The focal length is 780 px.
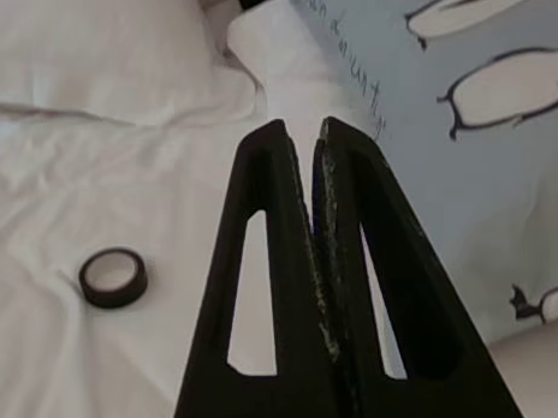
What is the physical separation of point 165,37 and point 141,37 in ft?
0.093

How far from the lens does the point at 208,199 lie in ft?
2.434

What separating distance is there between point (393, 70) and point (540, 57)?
118 mm

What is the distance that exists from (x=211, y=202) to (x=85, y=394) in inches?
9.77

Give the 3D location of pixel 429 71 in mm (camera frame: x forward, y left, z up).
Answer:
(534, -103, 96)

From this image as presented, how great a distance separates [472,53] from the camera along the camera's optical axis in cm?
52.0

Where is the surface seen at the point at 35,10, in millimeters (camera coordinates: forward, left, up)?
(847, 274, 223)

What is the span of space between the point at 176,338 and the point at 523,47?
32.5cm

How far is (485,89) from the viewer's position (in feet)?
1.599

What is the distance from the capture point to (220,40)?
3.373ft

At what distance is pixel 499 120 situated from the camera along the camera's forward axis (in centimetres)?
46.4

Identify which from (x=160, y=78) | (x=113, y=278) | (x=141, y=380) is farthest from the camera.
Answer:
(x=160, y=78)

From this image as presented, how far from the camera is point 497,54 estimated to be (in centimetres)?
50.5

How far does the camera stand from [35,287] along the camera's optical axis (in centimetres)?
63.0

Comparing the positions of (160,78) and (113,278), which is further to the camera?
(160,78)

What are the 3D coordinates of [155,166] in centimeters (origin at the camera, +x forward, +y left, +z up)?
(79.3, 12.8, 4.5)

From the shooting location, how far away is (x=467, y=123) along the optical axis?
0.475 m

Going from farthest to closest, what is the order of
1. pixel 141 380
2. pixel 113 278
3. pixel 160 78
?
pixel 160 78 > pixel 113 278 > pixel 141 380

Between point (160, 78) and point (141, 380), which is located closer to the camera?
point (141, 380)

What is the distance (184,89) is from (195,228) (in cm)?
23.5

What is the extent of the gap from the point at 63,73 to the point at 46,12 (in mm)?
71

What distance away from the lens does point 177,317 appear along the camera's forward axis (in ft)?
1.996
